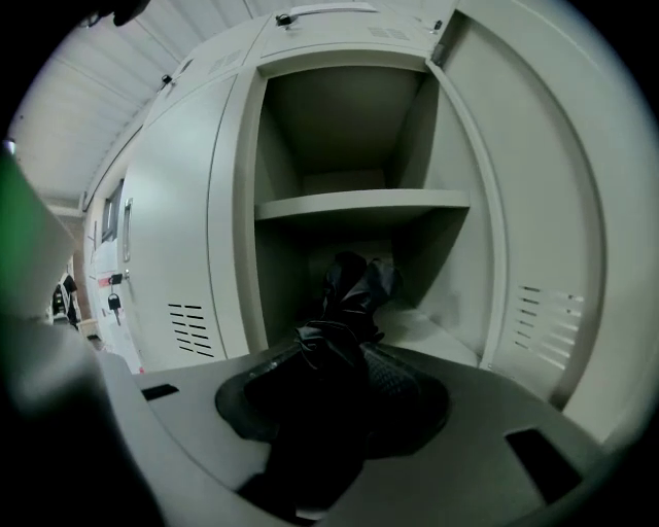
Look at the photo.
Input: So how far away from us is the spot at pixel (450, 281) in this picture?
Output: approximately 0.228 m
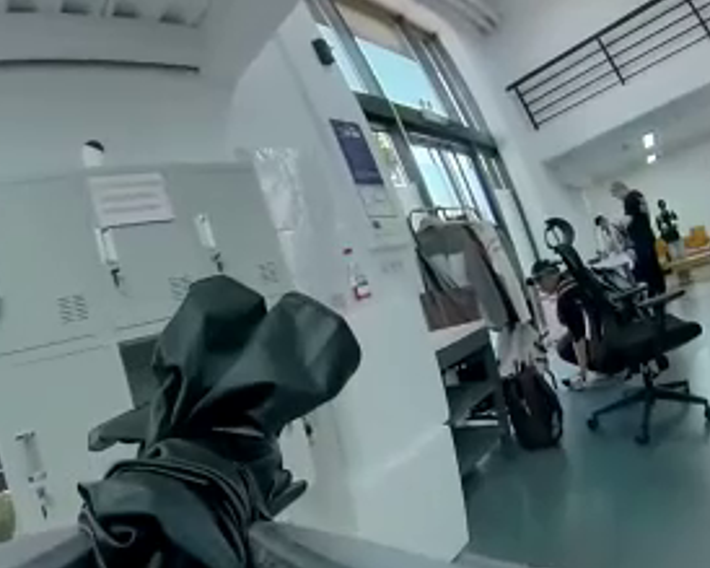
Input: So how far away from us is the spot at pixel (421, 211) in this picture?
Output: approximately 2.942 m
